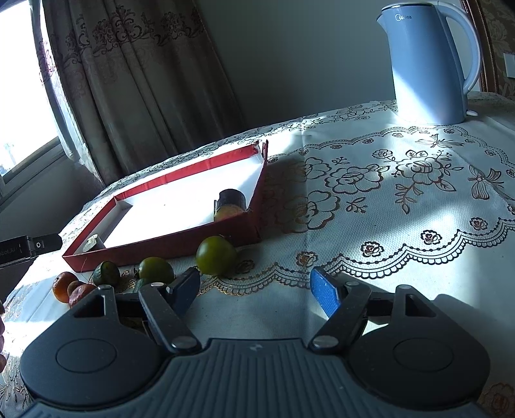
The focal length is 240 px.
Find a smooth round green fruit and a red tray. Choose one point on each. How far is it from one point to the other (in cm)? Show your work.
Smooth round green fruit: pixel (215, 258), depth ≈ 19.3 cm
Red tray: pixel (240, 228), depth ≈ 21.7 cm
Difference in the image plane ≈ 3.0 cm
Depth difference = 21.7 − 19.3 = 2.4 cm
Straight-line distance = √(difference in the image plane² + depth difference²) = √(3.0² + 2.4²) = 3.8 cm
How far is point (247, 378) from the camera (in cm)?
4.5
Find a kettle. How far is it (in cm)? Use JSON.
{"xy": [431, 86], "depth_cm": 28.7}
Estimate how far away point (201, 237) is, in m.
0.223
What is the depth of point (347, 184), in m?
0.255
